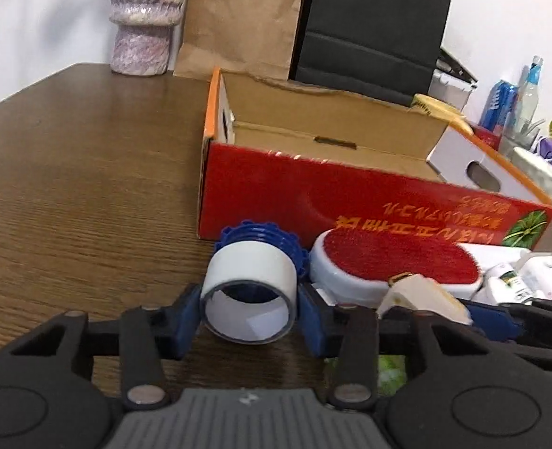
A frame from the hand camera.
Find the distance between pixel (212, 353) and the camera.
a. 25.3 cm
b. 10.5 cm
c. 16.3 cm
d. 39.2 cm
c. 16.3 cm
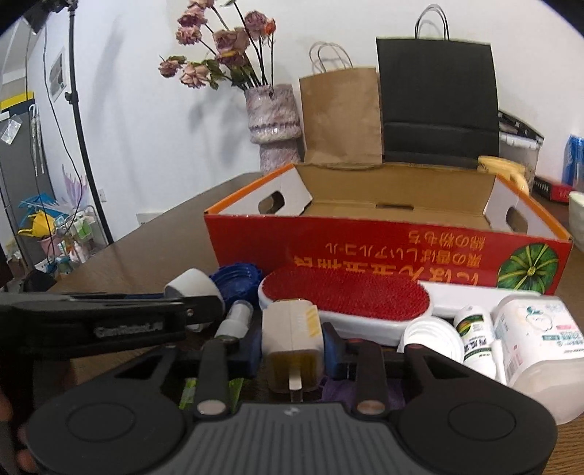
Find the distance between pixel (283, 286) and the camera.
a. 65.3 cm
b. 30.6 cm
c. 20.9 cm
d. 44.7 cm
c. 20.9 cm
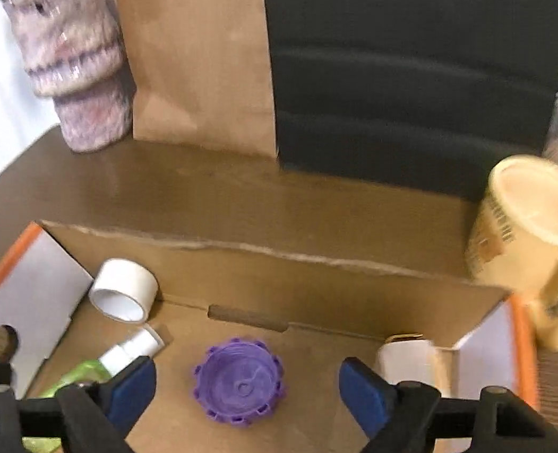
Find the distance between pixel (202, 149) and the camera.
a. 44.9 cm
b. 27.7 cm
a. 44.9 cm
